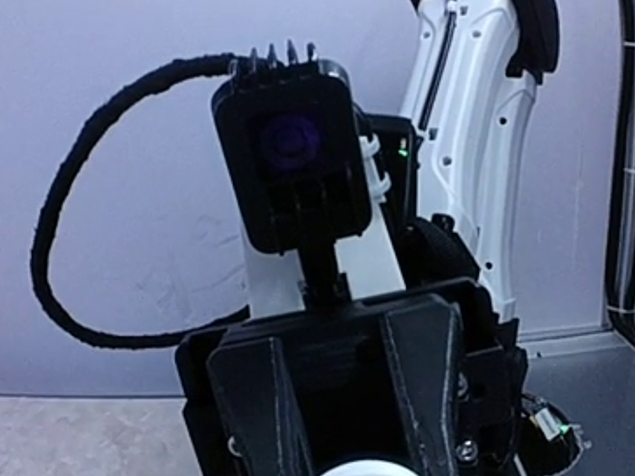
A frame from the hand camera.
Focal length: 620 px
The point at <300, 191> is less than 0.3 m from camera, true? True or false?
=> True.
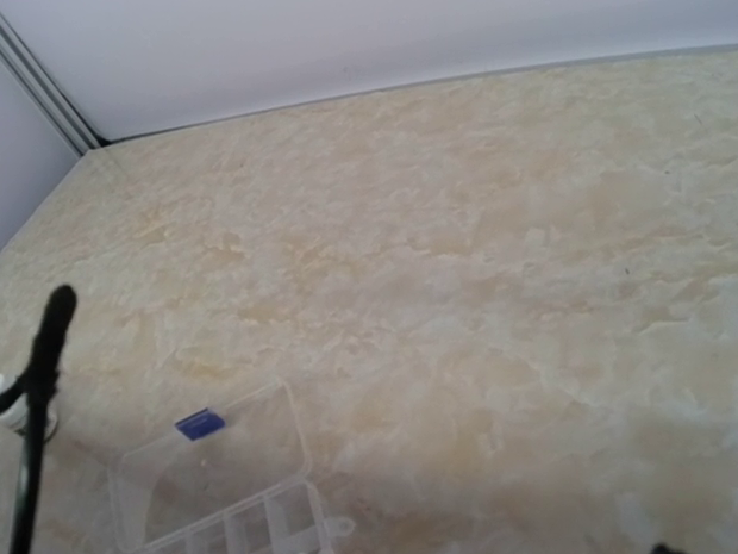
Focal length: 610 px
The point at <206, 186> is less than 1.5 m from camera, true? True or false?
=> True.
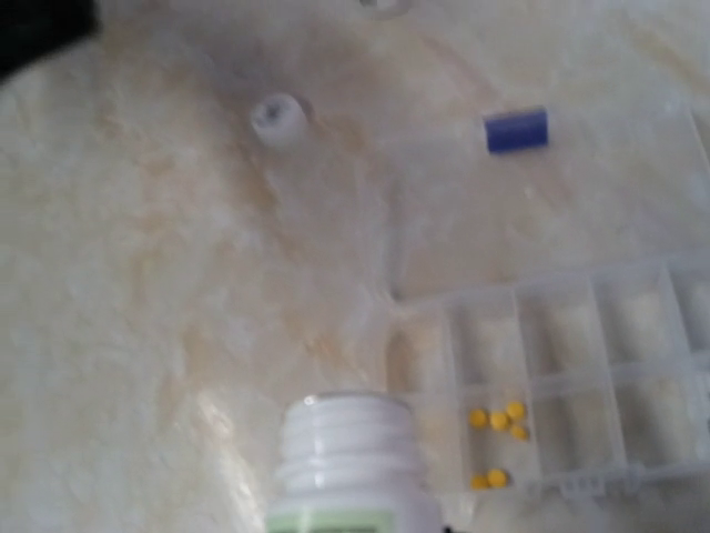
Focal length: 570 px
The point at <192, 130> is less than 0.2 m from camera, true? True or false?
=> False.
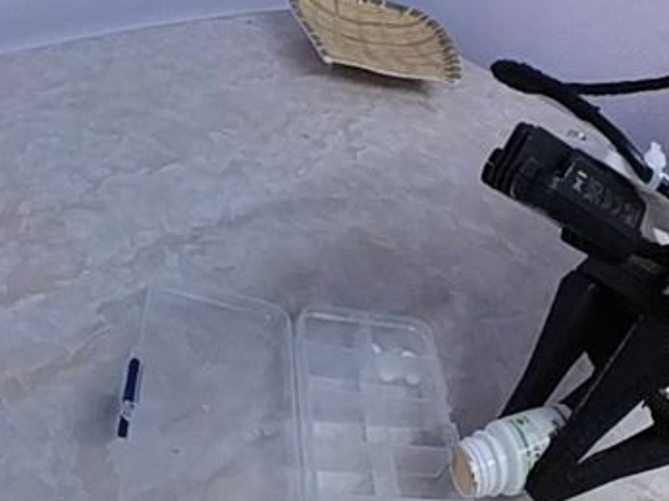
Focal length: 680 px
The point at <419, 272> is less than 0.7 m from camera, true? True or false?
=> True.
